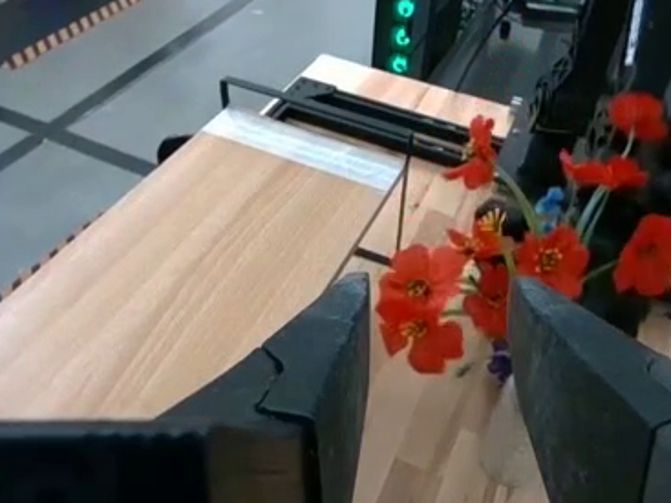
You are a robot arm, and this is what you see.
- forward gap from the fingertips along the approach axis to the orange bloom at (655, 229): 0.15 m
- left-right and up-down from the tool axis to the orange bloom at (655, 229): right: 0.11 m, down: 0.05 m
